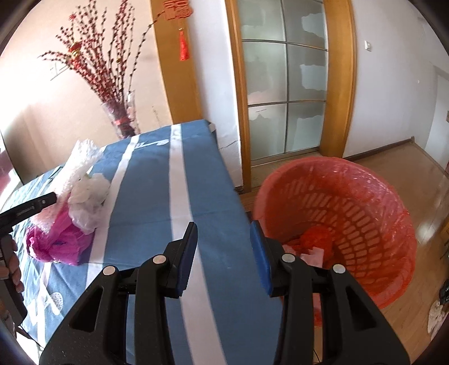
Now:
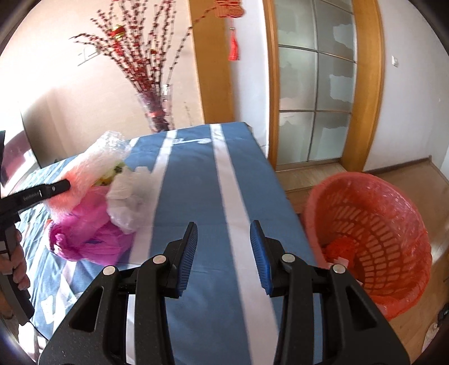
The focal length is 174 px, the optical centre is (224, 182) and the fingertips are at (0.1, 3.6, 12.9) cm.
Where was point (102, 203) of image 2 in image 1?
[67, 207]
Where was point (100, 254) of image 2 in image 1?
[65, 253]
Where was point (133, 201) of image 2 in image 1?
[90, 204]
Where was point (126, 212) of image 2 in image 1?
[84, 214]
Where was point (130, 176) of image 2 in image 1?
[87, 182]
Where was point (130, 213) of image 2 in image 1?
[88, 215]
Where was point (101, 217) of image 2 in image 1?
[65, 220]
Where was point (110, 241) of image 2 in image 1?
[72, 242]
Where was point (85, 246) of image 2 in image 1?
[53, 248]
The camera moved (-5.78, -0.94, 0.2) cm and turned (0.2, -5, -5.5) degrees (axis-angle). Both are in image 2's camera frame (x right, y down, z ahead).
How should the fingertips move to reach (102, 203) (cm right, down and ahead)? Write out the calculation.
In image 1: (67, 207)
Lens distortion: too large to triangulate
Depth ≈ 19.6 cm
Right of the camera ≈ -16.8 cm
Down from the camera ≈ 2.9 cm
From the fingertips = (right, down, depth) - fingertips = (-16.8, 2.9, 19.6) - (0.1, 3.6, 12.9) = (-16.9, -0.7, 6.7) cm
Would closing now pinch that exact spot? no
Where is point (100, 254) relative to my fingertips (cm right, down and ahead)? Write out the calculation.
In image 1: (65, 253)
Lens distortion: too large to triangulate
Depth ≈ 16.1 cm
Right of the camera ≈ -15.3 cm
Down from the camera ≈ 8.9 cm
From the fingertips = (right, down, depth) - fingertips = (-15.3, 8.9, 16.1) - (0.1, 3.6, 12.9) = (-15.4, 5.3, 3.2) cm
Would closing now pinch that exact spot? no
